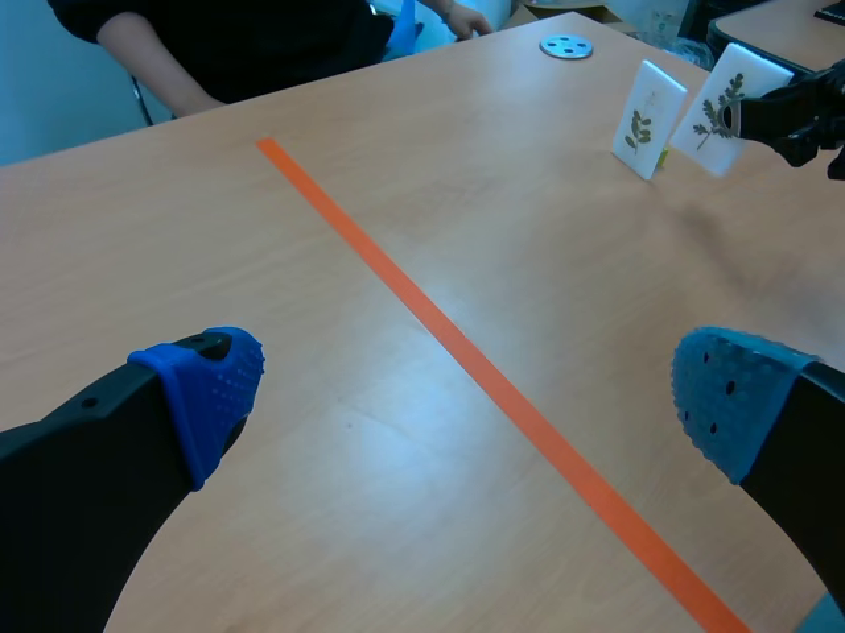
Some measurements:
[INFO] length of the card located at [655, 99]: 92 millimetres
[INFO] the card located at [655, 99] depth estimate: 499 millimetres
